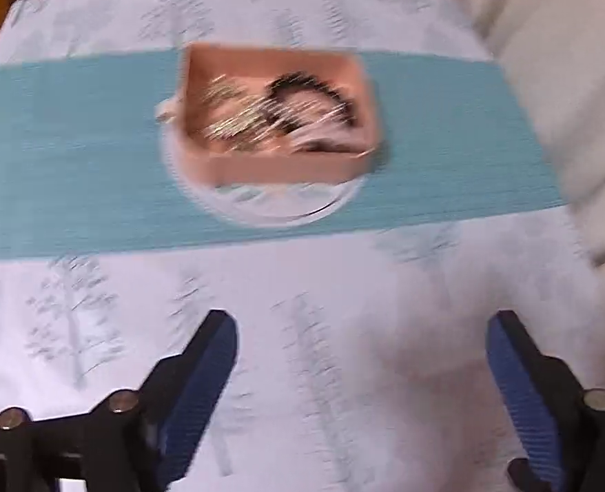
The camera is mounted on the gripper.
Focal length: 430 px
Please tell me the depth of the spot at pixel x=25, y=100 as seen from the camera. Round it. Answer in a sentence.
=> Its depth is about 38 centimetres.
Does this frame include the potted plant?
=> no
Estimate the true distance between the spot at pixel x=95, y=328 and the spot at pixel x=80, y=100. Round it. Tell me briefly.
=> approx 24 centimetres
